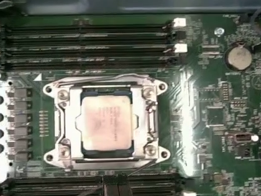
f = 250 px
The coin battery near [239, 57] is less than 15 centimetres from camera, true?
no
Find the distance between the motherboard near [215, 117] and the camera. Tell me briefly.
Roughly 21.7 centimetres from the viewpoint.
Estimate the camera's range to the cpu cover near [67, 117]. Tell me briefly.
19.4 centimetres or so.
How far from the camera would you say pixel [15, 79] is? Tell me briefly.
Looks like 19.4 centimetres.
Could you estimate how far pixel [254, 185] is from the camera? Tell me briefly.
Roughly 22.1 centimetres.
